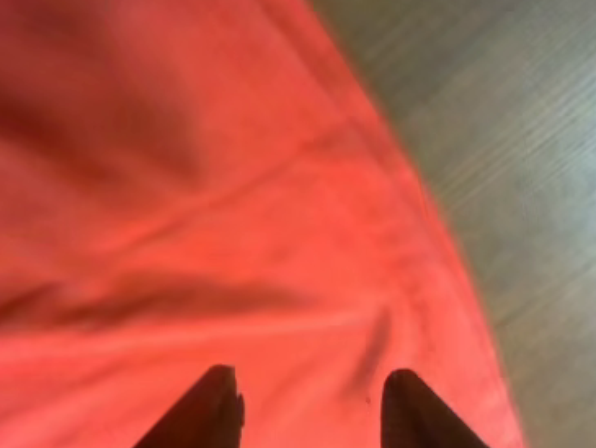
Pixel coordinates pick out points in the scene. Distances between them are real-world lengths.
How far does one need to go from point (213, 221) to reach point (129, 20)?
6.5 cm

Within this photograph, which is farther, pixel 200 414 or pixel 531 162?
pixel 531 162

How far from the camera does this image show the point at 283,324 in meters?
0.188

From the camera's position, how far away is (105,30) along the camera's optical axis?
0.495 ft

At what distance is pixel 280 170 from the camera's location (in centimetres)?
16.4

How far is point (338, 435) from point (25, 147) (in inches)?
5.98

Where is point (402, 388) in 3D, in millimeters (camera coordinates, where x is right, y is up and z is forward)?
(16, -26, 84)

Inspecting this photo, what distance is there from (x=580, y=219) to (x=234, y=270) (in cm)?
11.1

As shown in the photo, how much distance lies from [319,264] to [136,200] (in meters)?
0.063

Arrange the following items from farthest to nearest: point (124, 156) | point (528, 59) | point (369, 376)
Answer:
point (369, 376)
point (124, 156)
point (528, 59)

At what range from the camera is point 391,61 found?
5.77 inches

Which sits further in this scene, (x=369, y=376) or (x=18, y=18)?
(x=369, y=376)

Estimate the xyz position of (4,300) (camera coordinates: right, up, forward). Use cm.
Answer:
(-10.7, -2.7, 19.5)

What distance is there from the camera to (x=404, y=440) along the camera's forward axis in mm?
79

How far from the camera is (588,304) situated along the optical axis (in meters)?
0.172

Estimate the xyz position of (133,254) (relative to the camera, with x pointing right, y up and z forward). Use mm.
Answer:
(-56, -10, 181)

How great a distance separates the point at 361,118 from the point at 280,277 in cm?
6.0

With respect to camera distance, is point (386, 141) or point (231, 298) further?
point (231, 298)

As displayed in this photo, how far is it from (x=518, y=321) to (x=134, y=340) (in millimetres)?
136

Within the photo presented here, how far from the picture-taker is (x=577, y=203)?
0.158 metres

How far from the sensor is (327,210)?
16.8 cm

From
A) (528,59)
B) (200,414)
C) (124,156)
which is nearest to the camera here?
(200,414)

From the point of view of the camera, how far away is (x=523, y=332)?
18.0cm
